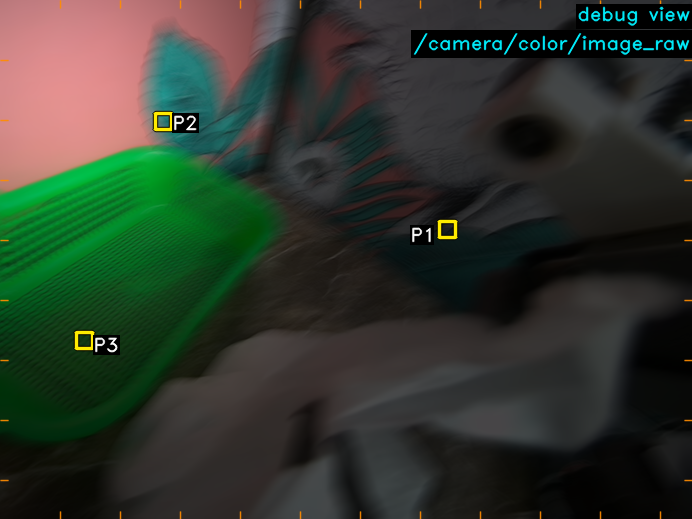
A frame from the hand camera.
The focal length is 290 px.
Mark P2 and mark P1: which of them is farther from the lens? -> It's mark P1.
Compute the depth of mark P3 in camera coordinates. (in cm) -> Maybe 31.4 cm.
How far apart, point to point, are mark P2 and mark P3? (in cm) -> Just about 34.3 cm.
